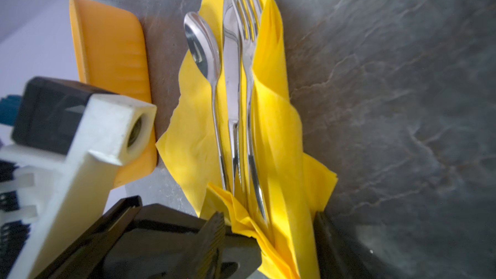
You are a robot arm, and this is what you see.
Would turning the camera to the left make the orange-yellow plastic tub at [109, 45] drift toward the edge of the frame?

No.

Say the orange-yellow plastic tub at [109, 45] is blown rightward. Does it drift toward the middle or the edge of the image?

The middle.

